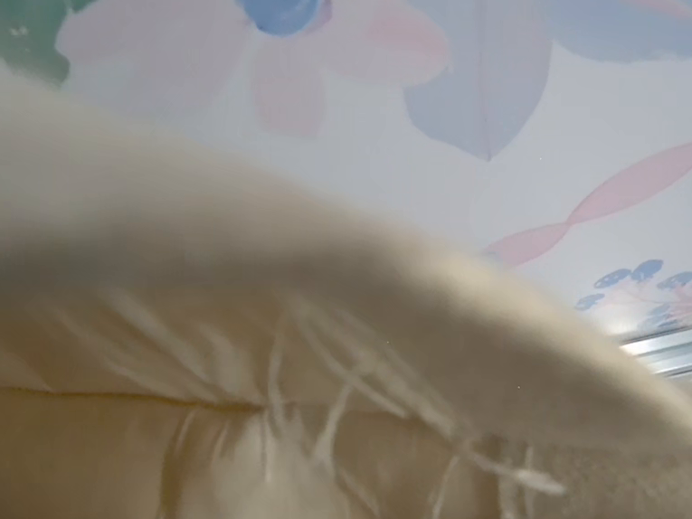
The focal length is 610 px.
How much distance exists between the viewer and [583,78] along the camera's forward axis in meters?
0.223

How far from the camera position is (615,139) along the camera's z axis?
10.06 inches

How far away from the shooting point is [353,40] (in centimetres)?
20.1

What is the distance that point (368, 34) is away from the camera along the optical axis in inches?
7.85

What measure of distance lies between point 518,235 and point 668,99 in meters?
0.096

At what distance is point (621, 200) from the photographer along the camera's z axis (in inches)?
11.67

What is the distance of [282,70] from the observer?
207 millimetres

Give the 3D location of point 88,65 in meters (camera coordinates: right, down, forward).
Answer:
(-0.072, -0.049, 0.199)

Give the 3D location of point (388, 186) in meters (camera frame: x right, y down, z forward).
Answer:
(0.019, -0.027, 0.264)

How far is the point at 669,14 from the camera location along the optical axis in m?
0.204

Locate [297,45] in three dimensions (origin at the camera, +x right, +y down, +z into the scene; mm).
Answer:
(-13, -58, 200)

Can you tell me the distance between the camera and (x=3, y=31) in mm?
186

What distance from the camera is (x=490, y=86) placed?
0.727ft
